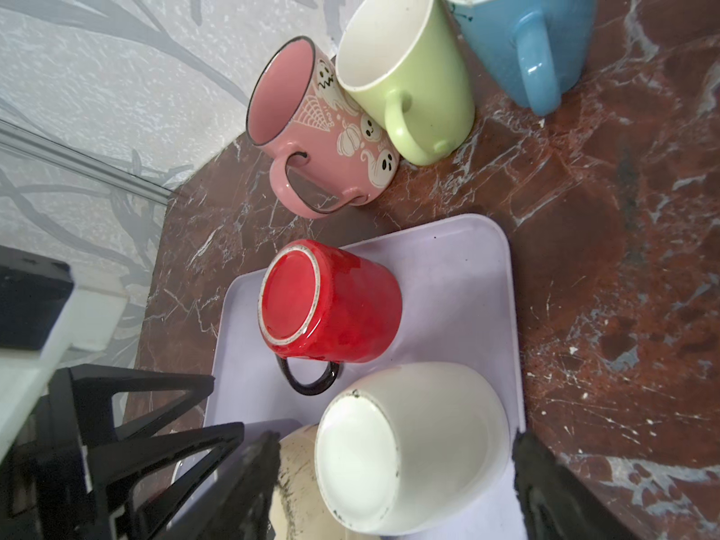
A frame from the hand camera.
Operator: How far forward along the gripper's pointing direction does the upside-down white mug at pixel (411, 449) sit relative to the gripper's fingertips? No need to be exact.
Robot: Approx. 0.02 m.
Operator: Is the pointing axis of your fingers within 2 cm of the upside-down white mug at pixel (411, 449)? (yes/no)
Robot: no
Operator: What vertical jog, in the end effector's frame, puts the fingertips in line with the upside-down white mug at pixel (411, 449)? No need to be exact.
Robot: Down 0.03 m.
